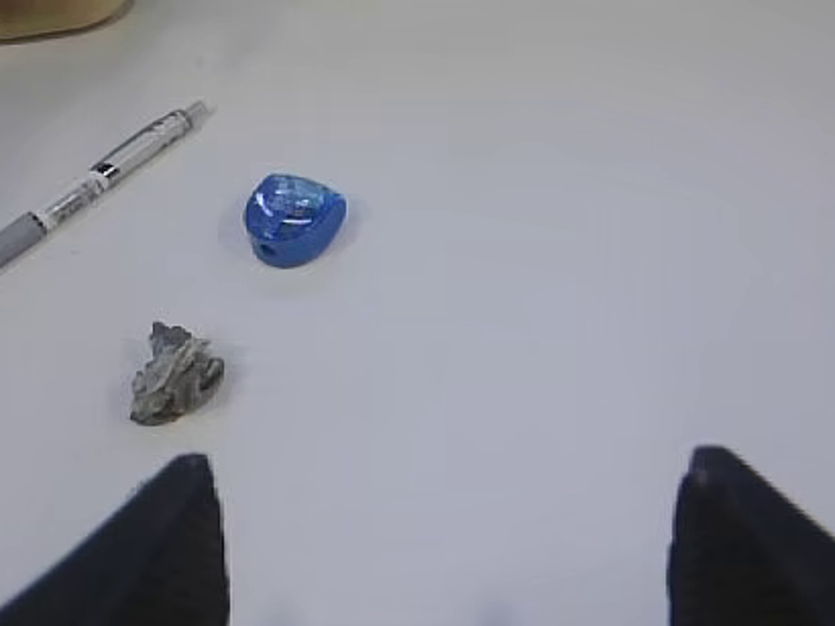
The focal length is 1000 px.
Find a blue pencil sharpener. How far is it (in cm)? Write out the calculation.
Pixel: (294, 215)
Opposite edges: (269, 264), (311, 180)
Apparent size = sqrt((311 - 269)**2 + (264 - 180)**2) = 94 px
True size ~ 4.0 cm
Distance from the camera = focal length * true size / apparent size = 1000 * 4.0 / 94 = 42.6 cm
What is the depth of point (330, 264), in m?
0.42
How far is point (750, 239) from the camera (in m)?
0.41
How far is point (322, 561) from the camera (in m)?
0.34
